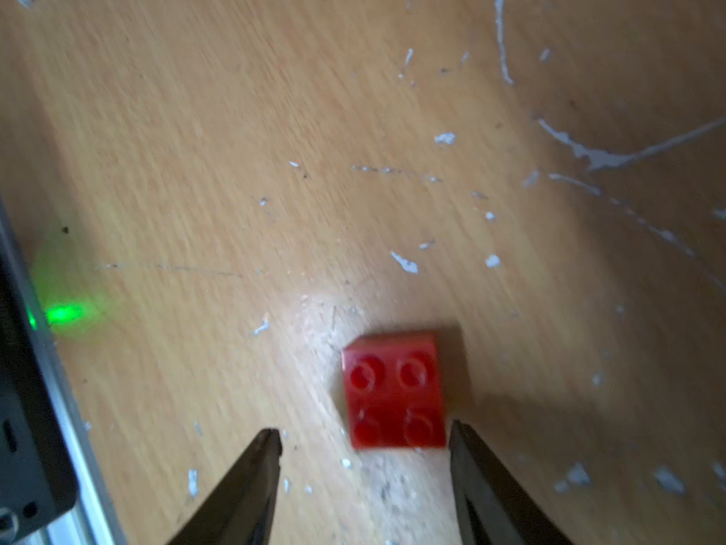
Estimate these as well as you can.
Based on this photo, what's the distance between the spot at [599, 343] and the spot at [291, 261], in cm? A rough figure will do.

Close to 11 cm.

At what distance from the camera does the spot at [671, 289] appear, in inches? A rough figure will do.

It's about 4 in away.

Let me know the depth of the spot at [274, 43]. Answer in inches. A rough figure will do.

Somewhere near 5 in.

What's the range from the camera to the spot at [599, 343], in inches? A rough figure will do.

4 in, roughly.

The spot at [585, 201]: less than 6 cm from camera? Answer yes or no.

No.

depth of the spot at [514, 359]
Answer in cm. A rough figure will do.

Roughly 11 cm from the viewpoint.

